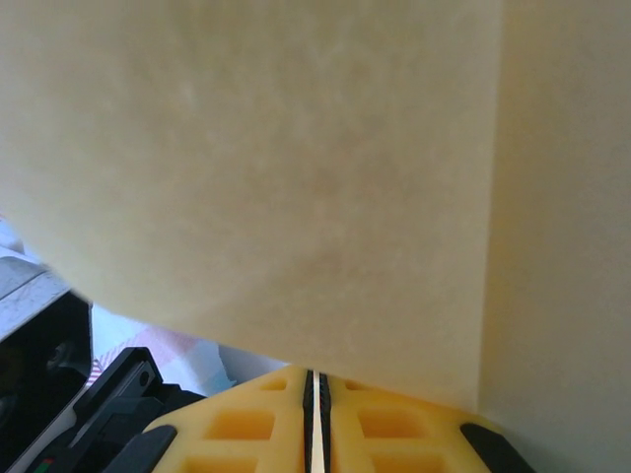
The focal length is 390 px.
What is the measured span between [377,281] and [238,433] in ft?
0.122

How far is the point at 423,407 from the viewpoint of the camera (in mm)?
68

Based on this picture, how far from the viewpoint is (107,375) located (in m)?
0.151

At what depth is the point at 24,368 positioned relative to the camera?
0.091m

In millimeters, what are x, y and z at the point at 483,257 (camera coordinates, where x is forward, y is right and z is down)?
(56, 25, 3)

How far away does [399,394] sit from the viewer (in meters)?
0.072

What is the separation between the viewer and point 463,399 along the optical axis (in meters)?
0.068

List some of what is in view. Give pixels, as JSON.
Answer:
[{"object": "paper", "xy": [297, 177]}]

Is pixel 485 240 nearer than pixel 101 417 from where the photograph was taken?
Yes

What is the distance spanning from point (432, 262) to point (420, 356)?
0.019 metres

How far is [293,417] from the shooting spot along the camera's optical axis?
0.065 meters

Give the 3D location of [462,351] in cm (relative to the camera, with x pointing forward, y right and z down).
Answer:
(6.5, 2.6, 1.9)

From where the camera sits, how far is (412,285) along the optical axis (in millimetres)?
64

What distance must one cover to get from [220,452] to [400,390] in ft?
0.111

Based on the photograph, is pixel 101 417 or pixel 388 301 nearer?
pixel 388 301

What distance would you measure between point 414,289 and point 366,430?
0.087 feet

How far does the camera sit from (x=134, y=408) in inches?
5.29

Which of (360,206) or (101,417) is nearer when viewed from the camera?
(360,206)
